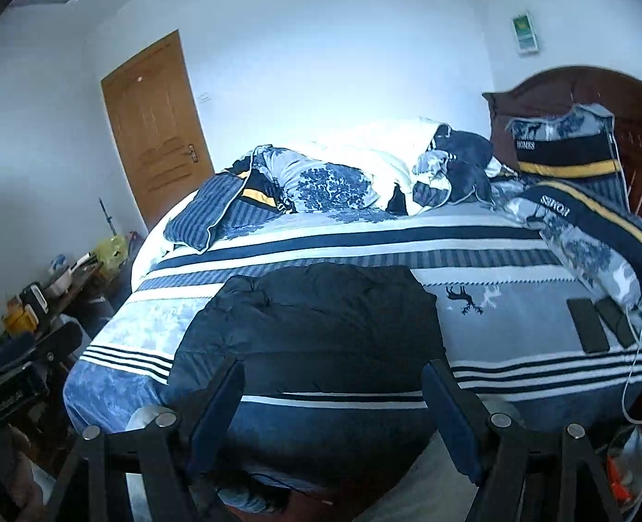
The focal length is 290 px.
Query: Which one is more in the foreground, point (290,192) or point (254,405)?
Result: Point (254,405)
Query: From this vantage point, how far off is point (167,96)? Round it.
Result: Around 1.9 metres
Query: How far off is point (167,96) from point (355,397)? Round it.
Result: Around 2.7 metres
